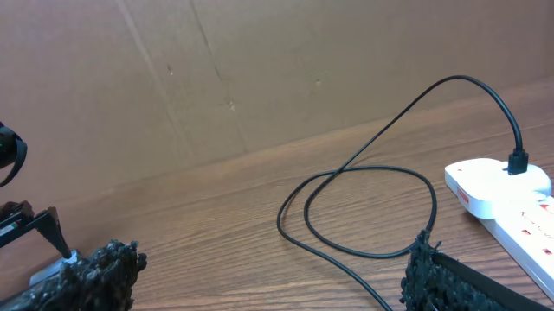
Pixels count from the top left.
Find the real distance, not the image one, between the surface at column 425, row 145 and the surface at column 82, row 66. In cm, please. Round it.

I get 71 cm.

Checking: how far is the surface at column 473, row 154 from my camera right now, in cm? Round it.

The camera is 40 cm from the surface at column 473, row 154.

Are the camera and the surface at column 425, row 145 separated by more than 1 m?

no

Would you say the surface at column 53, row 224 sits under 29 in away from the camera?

yes

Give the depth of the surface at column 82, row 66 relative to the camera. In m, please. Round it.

The depth is 0.61 m.

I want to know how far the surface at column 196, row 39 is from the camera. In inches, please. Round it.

It's about 22 in away.

